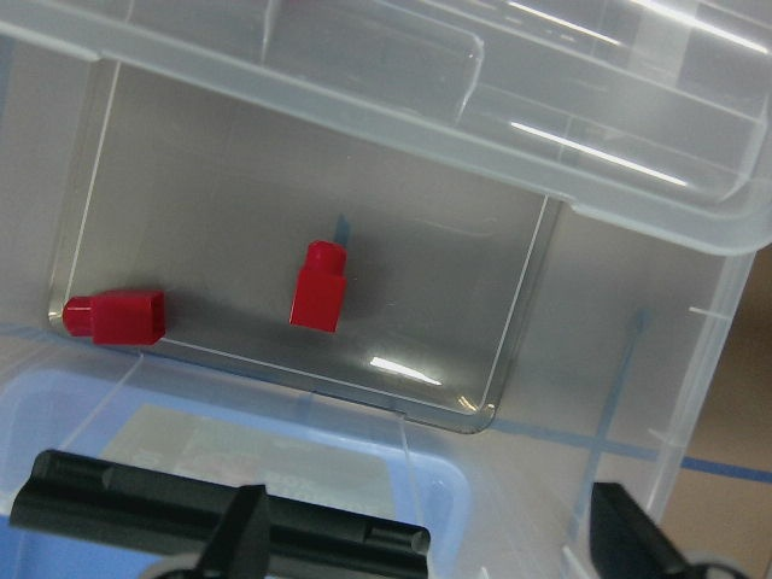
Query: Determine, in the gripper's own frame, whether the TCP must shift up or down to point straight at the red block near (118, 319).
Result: up
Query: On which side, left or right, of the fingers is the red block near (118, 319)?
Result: left
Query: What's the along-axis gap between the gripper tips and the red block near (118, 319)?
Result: 19 cm
